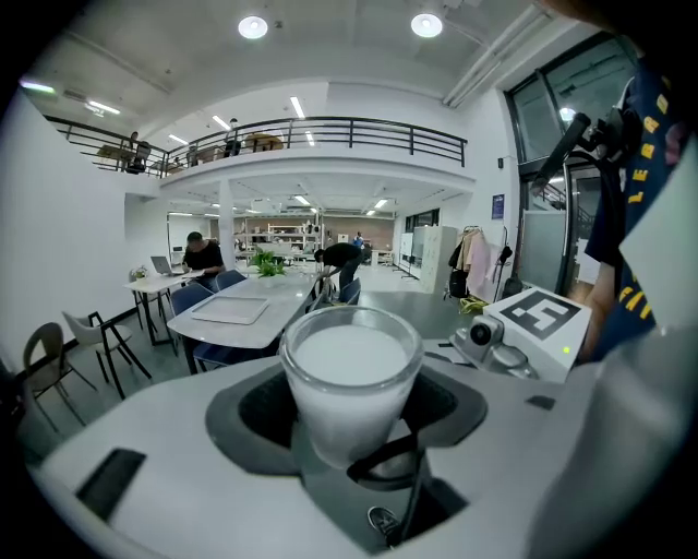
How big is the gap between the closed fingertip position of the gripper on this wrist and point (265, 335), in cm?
67.5

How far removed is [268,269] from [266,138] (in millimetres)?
3638

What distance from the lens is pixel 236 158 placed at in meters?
2.572

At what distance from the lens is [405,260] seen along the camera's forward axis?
624.0 cm

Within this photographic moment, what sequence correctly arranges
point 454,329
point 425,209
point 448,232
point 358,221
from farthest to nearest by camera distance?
point 358,221 > point 425,209 > point 448,232 > point 454,329

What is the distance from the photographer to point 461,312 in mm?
2662

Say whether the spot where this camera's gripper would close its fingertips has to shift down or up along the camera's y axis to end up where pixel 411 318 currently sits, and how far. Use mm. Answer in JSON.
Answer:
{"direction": "down", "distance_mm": 682}

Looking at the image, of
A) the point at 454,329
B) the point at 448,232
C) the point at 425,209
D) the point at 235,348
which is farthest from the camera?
the point at 425,209

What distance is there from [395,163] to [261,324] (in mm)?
3487

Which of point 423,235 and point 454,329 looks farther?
point 423,235

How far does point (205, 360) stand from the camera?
767 millimetres

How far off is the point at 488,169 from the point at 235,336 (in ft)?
14.492

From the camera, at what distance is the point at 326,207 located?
5.811m

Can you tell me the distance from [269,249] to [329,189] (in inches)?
107.52

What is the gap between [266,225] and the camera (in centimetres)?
626.8

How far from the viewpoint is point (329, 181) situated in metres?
4.034

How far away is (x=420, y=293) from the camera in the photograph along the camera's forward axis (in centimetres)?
398.8

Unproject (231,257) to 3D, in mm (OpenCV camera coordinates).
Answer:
(-2646, -405, 3212)

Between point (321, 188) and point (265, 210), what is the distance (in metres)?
2.153

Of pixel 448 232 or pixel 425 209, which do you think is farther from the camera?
pixel 425 209

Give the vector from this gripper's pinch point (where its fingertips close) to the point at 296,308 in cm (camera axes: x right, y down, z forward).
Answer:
(-31.8, 13.8, 80.0)

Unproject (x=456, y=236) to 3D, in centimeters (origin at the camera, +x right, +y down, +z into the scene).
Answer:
(268.2, -98.2, 368.4)

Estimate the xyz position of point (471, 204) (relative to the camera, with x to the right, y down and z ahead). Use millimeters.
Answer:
(2733, -1588, 3047)

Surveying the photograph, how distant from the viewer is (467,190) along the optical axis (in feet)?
9.689

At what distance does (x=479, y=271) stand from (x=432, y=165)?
2.280 m

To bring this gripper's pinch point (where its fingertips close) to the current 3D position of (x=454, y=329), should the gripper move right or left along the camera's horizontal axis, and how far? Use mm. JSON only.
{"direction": "right", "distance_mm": 1585}

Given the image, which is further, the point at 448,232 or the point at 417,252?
the point at 417,252
